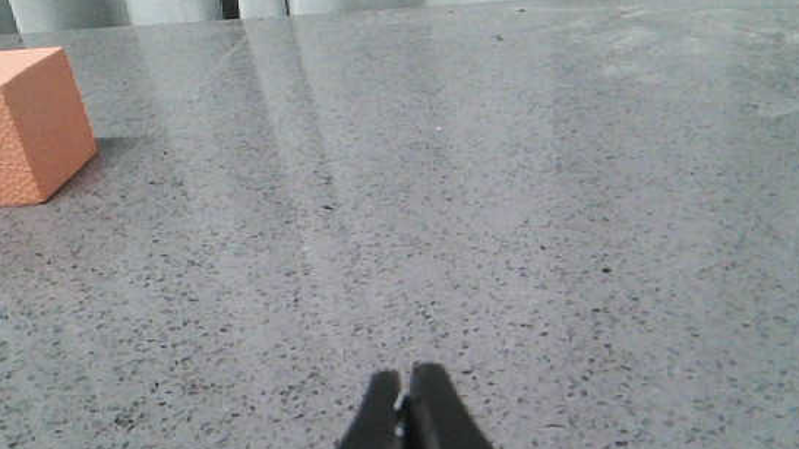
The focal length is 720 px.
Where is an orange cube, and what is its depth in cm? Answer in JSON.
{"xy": [18, 136], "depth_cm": 33.3}
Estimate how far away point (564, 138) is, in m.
0.367
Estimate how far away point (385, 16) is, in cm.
60.6
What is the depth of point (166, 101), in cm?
47.2
